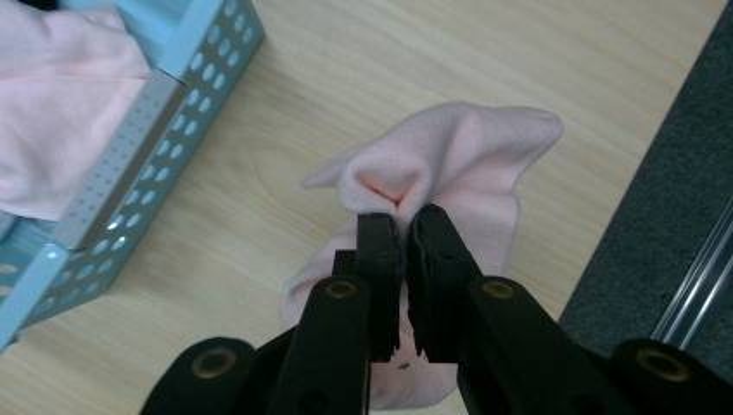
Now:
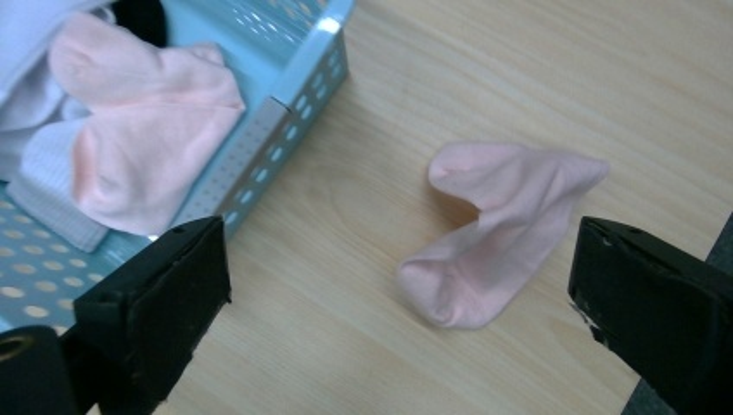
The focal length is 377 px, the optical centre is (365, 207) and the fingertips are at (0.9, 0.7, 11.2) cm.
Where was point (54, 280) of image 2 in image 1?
out of view
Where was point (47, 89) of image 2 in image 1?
out of view
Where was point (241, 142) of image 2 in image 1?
[131, 119]
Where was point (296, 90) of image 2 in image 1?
[188, 59]
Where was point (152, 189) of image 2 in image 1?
[57, 171]
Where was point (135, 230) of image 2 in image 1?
[45, 216]
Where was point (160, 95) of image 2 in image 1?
[52, 66]
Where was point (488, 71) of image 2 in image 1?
[410, 31]
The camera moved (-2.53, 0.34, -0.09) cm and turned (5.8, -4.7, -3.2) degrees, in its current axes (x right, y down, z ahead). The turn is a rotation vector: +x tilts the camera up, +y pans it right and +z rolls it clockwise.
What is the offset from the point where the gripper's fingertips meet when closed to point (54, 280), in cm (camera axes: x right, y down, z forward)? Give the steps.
Match in image 1: out of view, so can't triangulate
Estimated depth ~ 19.4 cm
Right of the camera ~ -16.2 cm
Down from the camera ~ 3.9 cm
From the fingertips = (right, down, depth) - fingertips = (-16.2, 3.9, 19.4) - (0.9, 0.7, 11.2) = (-17.1, 3.2, 8.2) cm
Between the fingers? no
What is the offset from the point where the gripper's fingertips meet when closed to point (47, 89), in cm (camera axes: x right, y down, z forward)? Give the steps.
Match in image 1: out of view, so can't triangulate
Estimated depth ~ 22.9 cm
Right of the camera ~ -19.5 cm
Down from the camera ~ -7.2 cm
From the fingertips = (right, down, depth) - fingertips = (-19.5, -7.2, 22.9) - (0.9, 0.7, 11.2) = (-20.4, -7.9, 11.7) cm
Between the fingers? no
